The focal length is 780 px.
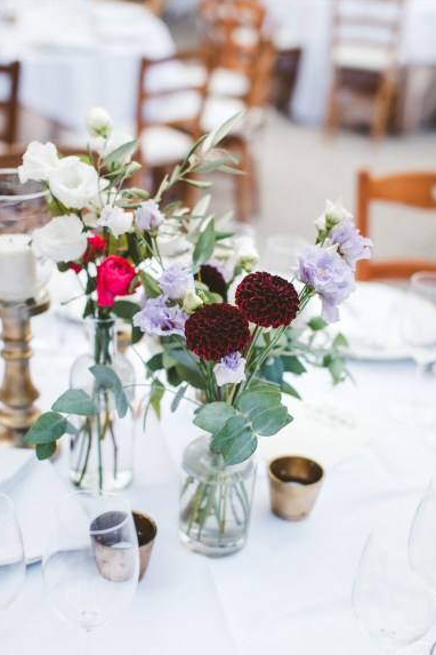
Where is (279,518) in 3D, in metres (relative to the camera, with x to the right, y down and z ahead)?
(0.08, 0.25, 1.02)

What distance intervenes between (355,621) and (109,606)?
0.99ft

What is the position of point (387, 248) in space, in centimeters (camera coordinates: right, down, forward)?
(85, -39, 390)

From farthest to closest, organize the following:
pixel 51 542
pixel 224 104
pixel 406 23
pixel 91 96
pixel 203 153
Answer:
pixel 406 23 > pixel 224 104 > pixel 91 96 > pixel 203 153 > pixel 51 542

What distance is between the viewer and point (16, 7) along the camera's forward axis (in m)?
3.66

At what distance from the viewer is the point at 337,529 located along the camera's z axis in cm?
101

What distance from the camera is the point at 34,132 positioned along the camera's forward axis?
3552 millimetres

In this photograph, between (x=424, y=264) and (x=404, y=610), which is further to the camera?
(x=424, y=264)

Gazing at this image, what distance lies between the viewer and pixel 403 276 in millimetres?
1898

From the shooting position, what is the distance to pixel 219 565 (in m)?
0.93

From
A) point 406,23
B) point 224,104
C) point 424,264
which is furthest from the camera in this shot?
point 406,23

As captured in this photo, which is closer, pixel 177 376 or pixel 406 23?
pixel 177 376

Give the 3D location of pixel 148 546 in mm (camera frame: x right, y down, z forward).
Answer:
(-76, 242, 862)

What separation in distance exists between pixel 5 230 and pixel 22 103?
246cm

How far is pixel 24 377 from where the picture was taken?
3.56 feet

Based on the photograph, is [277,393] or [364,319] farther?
[364,319]

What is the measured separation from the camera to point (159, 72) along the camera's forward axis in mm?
3493

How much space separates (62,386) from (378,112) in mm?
4462

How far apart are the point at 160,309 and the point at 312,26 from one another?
5147 mm

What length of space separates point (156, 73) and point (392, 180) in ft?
6.08

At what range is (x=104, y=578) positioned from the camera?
2.39 feet

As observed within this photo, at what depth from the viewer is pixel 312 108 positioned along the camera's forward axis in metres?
5.73

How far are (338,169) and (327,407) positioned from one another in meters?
3.87
